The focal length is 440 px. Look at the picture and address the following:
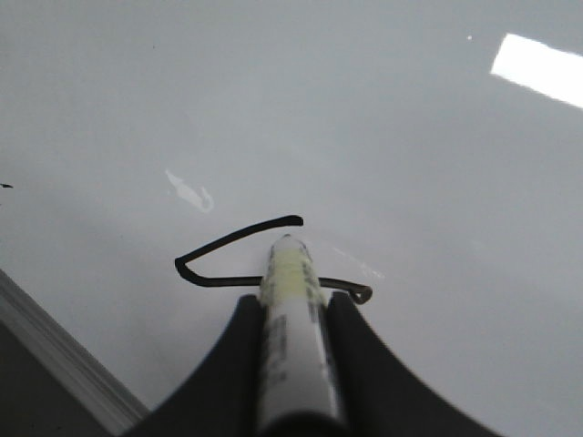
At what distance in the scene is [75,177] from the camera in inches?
9.09

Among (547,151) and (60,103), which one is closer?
(547,151)

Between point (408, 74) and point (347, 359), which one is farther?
point (408, 74)

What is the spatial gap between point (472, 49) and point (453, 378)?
133mm

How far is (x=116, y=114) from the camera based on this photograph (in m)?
0.230

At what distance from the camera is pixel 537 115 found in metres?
0.177

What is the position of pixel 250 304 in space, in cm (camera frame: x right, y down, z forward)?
(-1.1, 2.3, 10.8)

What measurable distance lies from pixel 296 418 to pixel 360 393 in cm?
1.2

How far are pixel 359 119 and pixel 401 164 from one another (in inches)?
1.07

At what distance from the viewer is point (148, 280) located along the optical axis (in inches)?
8.42

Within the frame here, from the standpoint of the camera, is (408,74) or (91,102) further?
(91,102)

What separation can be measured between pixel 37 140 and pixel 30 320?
0.308 feet

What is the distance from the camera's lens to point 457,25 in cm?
18.9

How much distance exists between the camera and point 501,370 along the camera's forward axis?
171mm

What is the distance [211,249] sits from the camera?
207 millimetres

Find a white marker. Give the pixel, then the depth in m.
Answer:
(293, 347), 0.084 m

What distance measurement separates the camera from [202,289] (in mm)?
207

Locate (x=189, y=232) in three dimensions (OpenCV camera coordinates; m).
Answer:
(-0.050, 0.011, 0.211)
